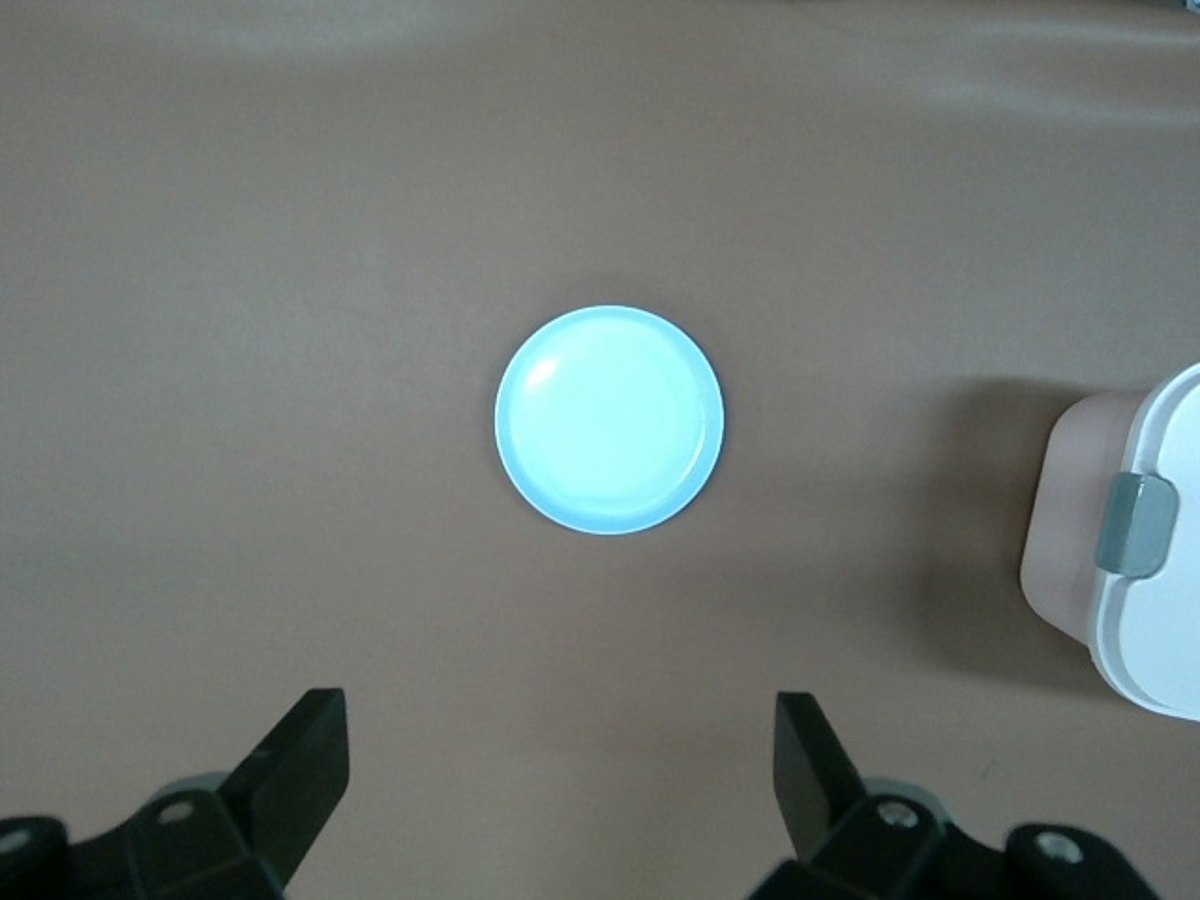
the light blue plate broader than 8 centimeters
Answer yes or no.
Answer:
yes
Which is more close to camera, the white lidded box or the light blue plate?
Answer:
the white lidded box
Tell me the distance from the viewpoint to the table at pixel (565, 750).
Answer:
63.1 centimeters
